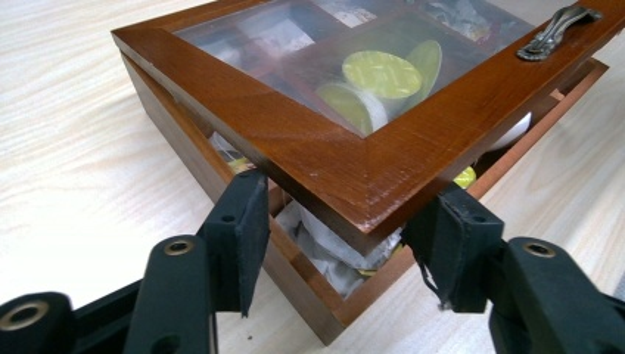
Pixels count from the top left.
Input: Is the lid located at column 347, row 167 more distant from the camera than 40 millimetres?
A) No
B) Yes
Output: B
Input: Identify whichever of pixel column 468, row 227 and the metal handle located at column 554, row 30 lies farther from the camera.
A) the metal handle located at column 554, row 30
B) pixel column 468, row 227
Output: A
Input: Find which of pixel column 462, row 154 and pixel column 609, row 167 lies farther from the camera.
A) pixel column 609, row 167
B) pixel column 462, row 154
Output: A
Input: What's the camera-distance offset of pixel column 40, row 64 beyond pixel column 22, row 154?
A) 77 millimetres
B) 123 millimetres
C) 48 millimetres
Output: C
